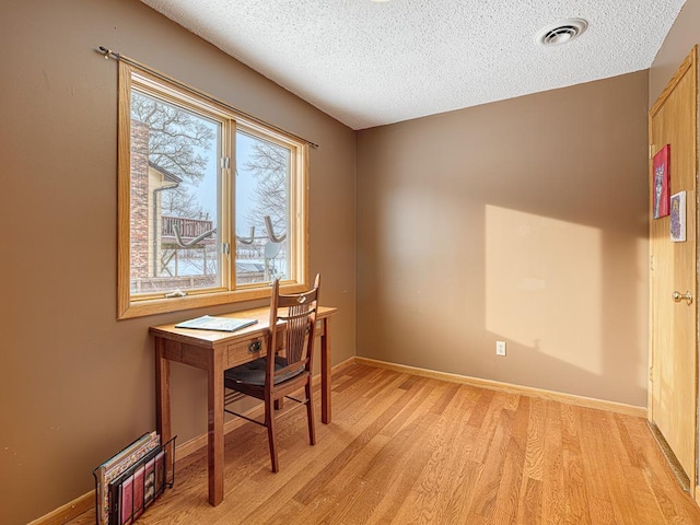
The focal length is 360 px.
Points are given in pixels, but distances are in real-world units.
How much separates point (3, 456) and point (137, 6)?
2.16m

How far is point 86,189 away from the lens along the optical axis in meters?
1.66

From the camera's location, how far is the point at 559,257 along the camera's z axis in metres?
2.85

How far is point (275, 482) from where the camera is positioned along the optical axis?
6.10 ft

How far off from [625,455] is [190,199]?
9.92ft

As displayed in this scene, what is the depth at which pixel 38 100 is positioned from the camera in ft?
4.94

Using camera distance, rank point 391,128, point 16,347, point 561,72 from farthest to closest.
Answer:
point 391,128 > point 561,72 > point 16,347

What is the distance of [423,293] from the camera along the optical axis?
3.47 m

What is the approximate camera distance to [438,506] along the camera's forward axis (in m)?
1.69

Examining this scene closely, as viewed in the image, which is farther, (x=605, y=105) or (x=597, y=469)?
(x=605, y=105)

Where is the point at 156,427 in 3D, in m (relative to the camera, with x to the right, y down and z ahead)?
(-1.06, 0.90, 1.95)

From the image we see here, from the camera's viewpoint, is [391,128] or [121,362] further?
[391,128]

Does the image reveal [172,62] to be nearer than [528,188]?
Yes

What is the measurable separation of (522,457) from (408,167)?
256 centimetres

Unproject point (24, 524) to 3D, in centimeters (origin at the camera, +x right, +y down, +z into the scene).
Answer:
(-134, 108, 147)

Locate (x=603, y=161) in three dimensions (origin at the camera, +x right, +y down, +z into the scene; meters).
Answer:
(1.91, -0.76, 2.69)

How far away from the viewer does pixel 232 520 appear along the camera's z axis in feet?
5.25

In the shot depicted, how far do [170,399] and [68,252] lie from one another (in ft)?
3.12

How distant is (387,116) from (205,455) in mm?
3119

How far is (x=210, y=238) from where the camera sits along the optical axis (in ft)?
7.70

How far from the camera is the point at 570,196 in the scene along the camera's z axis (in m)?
2.80

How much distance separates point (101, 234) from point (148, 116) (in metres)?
0.75

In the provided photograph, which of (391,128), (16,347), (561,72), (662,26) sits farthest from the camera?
(391,128)
